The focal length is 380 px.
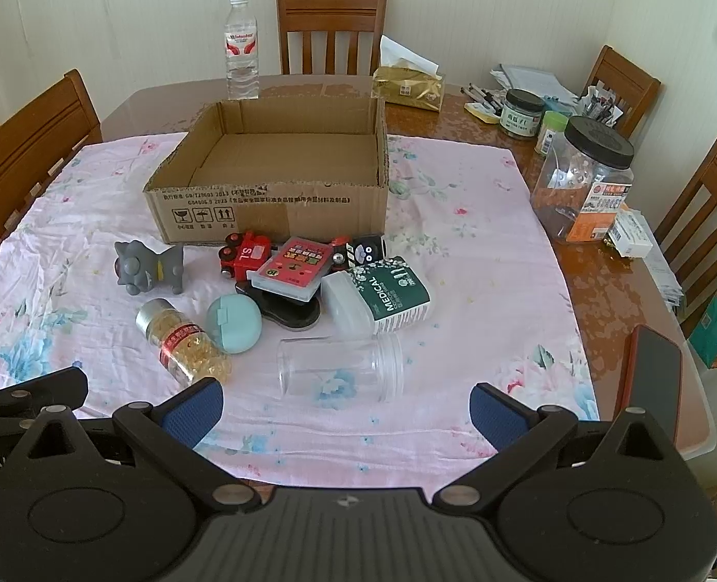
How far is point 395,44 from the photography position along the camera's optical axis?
57.9 centimetres

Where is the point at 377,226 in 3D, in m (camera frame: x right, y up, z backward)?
(0.019, 0.064, -0.380)

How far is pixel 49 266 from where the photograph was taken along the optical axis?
362 millimetres

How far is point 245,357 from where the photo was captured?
31.4cm

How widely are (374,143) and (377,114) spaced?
0.145 feet

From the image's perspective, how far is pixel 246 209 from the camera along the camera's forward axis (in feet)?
1.187

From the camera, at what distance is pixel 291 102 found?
507 millimetres

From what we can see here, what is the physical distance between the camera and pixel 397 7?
110.8 centimetres

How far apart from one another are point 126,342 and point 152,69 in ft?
4.809

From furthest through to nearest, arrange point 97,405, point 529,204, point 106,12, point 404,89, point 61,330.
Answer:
point 106,12, point 404,89, point 529,204, point 61,330, point 97,405

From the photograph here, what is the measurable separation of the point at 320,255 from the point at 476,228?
0.193 metres

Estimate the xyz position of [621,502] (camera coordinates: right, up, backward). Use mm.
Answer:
(44, -35, -46)

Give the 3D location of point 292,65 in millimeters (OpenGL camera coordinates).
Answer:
(-240, 841, -1235)

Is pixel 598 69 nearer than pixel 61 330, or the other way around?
pixel 61 330

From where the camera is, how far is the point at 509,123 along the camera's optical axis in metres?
0.597

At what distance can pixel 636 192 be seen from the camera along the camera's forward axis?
107.9cm

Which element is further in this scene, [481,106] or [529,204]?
[481,106]

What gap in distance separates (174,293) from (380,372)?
0.706 ft

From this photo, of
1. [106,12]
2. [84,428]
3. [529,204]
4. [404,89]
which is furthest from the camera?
[106,12]

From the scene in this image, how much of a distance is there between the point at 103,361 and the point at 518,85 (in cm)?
137.6

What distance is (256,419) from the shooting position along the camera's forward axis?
279mm

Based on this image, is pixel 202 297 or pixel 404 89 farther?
pixel 404 89

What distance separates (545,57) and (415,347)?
150.5cm
